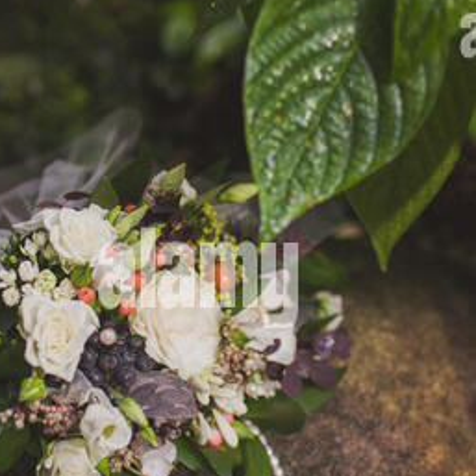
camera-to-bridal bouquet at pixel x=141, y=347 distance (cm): 74.7
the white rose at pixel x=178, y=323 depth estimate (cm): 72.1
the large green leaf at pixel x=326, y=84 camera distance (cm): 63.9
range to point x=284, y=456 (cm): 84.7
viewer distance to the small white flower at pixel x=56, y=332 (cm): 70.7
